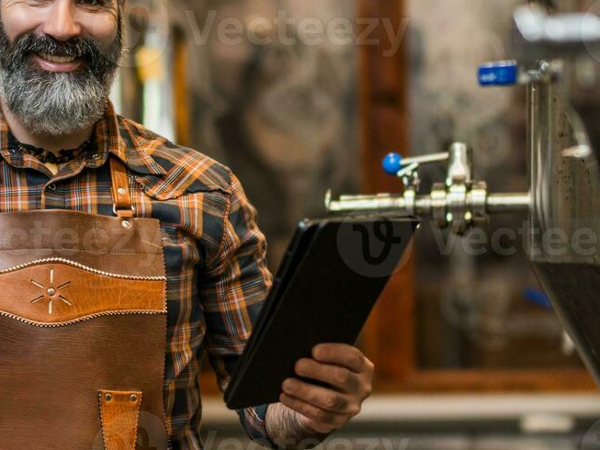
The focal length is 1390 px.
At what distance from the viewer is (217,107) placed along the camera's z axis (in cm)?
410

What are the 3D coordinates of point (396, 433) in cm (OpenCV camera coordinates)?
(27, 58, 390)

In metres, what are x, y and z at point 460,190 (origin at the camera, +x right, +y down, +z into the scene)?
(0.20, -0.04, 1.75)

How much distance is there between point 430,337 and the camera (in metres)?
4.11

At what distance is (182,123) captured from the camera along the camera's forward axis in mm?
4040

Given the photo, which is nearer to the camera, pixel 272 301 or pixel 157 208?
pixel 272 301

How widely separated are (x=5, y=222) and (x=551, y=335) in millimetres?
2783

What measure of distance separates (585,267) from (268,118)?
2679 mm

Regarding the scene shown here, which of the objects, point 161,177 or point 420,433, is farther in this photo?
point 420,433

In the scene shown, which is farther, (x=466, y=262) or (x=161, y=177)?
(x=466, y=262)

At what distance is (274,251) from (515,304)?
721mm

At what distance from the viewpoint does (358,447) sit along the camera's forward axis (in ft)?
12.8

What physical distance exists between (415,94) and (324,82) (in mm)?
270

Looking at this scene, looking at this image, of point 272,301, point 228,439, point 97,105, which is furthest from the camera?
point 228,439

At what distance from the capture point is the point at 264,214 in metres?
4.11

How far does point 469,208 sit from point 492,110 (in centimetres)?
239

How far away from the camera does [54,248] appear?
153 cm

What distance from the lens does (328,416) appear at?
1.52 meters

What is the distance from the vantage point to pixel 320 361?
4.69 feet

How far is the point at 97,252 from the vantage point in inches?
60.9

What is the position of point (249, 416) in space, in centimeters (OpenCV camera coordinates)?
(-6, 23, 167)

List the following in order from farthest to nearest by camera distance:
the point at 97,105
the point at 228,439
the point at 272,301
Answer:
1. the point at 228,439
2. the point at 97,105
3. the point at 272,301

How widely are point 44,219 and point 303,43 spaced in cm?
262
